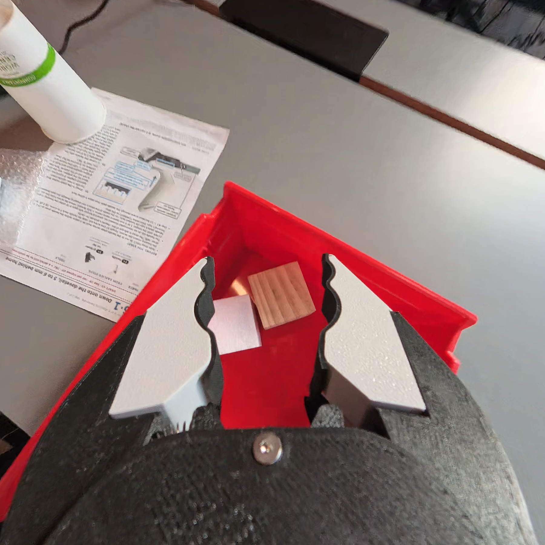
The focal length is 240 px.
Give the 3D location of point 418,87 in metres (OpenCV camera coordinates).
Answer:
(0.208, -0.262, 0.355)

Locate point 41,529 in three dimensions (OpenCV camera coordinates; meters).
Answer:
(-0.041, 0.045, 0.042)

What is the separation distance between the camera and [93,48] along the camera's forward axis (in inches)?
14.70

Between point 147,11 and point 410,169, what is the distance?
0.471 m

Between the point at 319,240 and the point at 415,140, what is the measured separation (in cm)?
25.5

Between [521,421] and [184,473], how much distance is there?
1.150 ft

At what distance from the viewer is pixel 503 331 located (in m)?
0.265

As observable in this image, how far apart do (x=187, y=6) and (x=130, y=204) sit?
350 millimetres

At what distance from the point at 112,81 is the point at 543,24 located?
95.10 inches

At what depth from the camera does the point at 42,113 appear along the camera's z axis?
292 mm

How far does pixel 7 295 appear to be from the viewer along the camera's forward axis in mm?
278

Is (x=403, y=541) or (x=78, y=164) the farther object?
(x=78, y=164)

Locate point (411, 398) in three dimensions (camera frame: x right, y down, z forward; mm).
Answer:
(36, 33, 62)

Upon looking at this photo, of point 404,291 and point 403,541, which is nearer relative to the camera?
point 403,541

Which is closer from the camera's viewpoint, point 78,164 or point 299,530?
point 299,530

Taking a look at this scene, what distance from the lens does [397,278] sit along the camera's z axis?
0.586 ft

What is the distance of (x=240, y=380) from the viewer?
9.94 inches

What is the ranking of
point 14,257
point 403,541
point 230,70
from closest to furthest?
point 403,541 → point 14,257 → point 230,70

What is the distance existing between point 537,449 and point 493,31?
248.0 centimetres

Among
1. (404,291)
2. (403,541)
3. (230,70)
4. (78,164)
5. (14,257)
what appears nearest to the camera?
(403,541)

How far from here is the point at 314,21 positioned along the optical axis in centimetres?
38.9

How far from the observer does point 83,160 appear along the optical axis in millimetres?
324

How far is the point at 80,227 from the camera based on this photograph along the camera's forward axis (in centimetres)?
30.0
